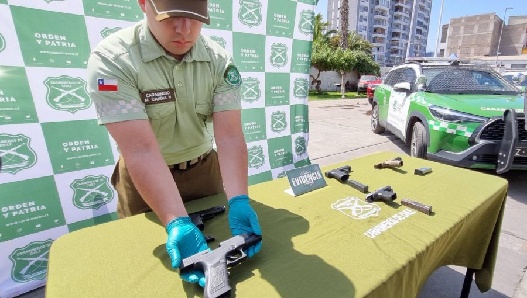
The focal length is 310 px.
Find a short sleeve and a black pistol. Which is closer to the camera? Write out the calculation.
Short sleeve: at (113, 90), depth ≈ 91.5 cm
Black pistol: at (205, 215), depth ≈ 102.2 cm
Depths: 91.5 < 102.2
Answer: short sleeve
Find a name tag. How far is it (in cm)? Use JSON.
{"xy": [158, 96], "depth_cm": 103.2}
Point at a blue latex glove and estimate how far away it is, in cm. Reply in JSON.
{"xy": [185, 246], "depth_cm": 83.2}
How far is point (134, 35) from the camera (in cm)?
102.1
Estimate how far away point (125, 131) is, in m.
0.904
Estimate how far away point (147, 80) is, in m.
1.002
